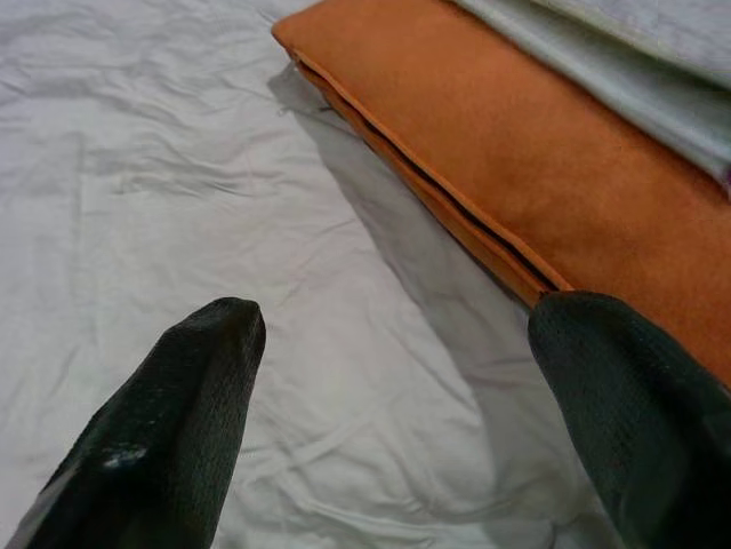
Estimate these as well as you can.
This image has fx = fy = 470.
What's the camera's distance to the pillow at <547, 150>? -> It's roughly 24.5 cm from the lens.
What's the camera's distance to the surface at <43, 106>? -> It's roughly 44.9 cm from the lens.
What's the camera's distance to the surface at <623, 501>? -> It's roughly 7.1 cm from the lens.
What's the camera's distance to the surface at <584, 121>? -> It's roughly 24.5 cm from the lens.
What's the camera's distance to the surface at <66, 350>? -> It's roughly 33.9 cm from the lens.
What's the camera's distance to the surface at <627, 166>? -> It's roughly 22.5 cm from the lens.
